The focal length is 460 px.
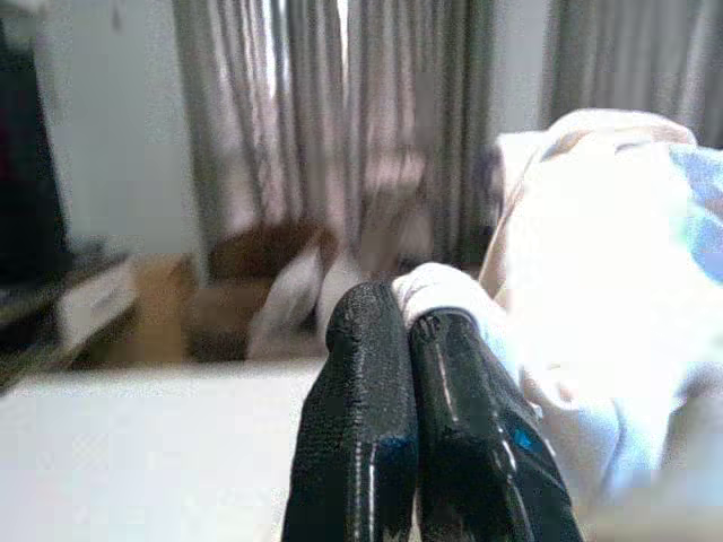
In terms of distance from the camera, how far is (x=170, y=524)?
0.426 metres

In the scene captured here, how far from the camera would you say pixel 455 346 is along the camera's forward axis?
0.072m

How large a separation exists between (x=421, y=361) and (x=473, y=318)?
19 millimetres

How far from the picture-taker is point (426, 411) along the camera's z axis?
0.064 m

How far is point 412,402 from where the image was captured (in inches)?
2.52

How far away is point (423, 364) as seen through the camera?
7.1 centimetres

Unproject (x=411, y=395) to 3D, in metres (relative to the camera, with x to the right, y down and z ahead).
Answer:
(0.006, 0.017, 0.065)

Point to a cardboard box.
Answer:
(163, 311)

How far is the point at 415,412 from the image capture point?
0.209 feet

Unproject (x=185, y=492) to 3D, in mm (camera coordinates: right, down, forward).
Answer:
(-186, 225, 464)

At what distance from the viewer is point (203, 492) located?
46.5 cm

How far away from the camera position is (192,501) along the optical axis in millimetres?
454
